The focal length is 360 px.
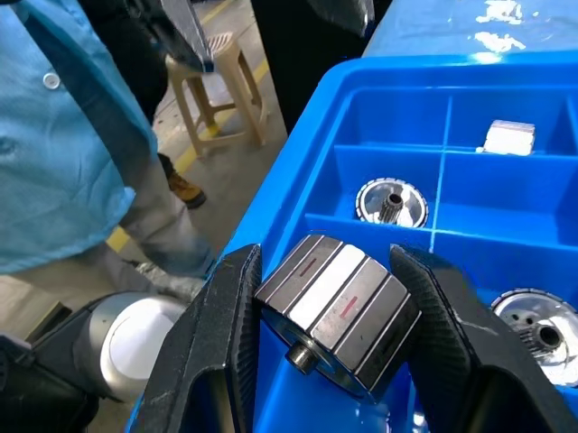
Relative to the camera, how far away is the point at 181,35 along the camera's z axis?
0.107 meters

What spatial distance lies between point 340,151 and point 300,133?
0.077ft

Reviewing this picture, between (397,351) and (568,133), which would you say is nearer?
(397,351)

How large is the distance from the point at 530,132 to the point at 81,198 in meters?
0.524

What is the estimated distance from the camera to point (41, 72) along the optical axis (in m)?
0.405

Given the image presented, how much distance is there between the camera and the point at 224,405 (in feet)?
0.200

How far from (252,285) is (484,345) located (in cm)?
4.9

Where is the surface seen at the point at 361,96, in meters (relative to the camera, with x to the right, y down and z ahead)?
(0.045, -0.072, 0.208)

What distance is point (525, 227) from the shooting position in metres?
0.172

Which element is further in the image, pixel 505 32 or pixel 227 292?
pixel 505 32

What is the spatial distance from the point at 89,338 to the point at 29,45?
335mm

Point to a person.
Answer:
(72, 136)

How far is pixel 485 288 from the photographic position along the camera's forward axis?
15.2 centimetres

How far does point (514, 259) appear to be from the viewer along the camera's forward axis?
5.41 inches

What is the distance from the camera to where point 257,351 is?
0.085m

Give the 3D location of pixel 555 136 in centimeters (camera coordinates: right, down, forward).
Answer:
(14.0, -4.3, 18.1)

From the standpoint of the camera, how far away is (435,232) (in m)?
0.143

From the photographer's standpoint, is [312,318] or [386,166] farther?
[386,166]
